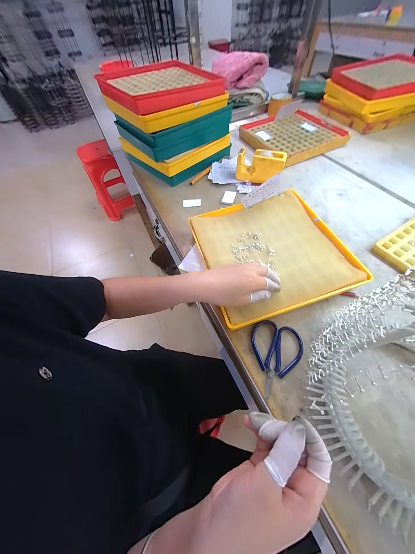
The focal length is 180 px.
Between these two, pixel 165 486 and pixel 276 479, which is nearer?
pixel 276 479

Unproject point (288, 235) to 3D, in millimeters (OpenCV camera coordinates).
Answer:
(174, -90, 392)

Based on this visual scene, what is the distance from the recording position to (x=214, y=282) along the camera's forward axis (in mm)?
266

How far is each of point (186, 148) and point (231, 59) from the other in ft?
2.119

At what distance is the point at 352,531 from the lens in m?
0.204

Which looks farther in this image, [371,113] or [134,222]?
[134,222]

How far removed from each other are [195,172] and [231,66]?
600mm

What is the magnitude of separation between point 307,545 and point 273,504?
0.419 m

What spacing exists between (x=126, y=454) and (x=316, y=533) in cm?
40.6

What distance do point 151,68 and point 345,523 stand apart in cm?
105.2

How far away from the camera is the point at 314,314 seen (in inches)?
13.26

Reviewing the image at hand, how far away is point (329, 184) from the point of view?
529mm

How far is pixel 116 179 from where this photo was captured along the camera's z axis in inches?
66.44

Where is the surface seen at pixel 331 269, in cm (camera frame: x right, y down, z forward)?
(23.2, -1.4, 34.2)

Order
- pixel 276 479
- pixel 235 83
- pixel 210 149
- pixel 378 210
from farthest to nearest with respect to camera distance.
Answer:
pixel 235 83 → pixel 210 149 → pixel 378 210 → pixel 276 479

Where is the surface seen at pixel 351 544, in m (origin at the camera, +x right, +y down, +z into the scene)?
(0.157, 0.291, 0.199)

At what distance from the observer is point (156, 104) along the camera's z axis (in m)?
0.435

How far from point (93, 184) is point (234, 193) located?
1.444m

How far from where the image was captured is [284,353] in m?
0.303

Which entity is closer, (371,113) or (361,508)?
(361,508)

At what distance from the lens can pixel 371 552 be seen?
0.643 ft

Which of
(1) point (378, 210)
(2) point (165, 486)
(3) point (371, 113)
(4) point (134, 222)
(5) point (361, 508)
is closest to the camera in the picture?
(5) point (361, 508)

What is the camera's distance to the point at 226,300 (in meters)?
0.270
